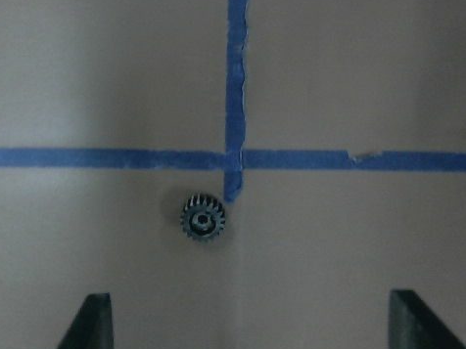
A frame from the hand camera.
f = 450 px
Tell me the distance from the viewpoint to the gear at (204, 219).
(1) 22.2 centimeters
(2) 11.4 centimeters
(1) 22.2 centimeters
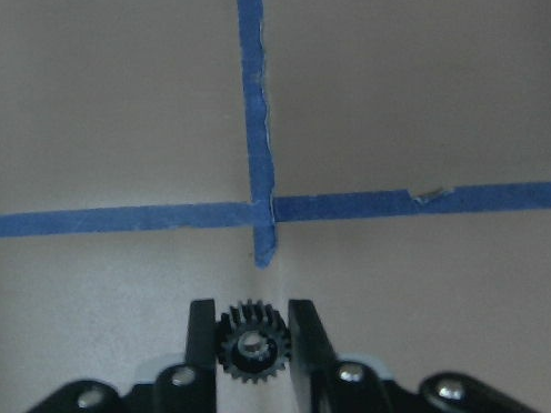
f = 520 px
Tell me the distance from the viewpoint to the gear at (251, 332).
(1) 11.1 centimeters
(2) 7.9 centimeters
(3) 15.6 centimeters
(3) 15.6 centimeters
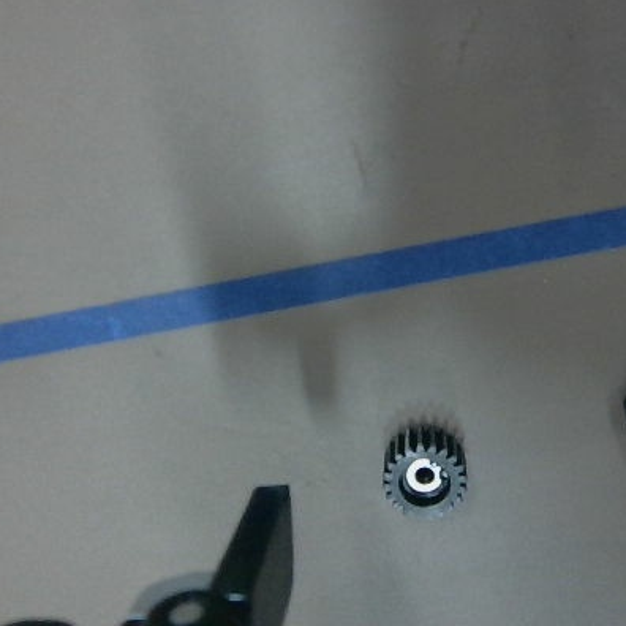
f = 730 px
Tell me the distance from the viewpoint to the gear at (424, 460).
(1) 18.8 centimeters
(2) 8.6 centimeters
(1) 18.8 centimeters
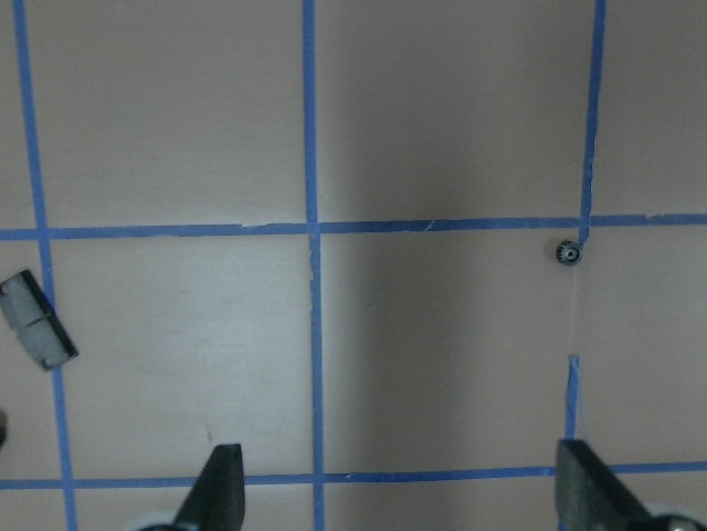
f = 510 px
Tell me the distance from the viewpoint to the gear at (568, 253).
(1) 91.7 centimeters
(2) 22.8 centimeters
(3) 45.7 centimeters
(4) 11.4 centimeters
(3) 45.7 centimeters
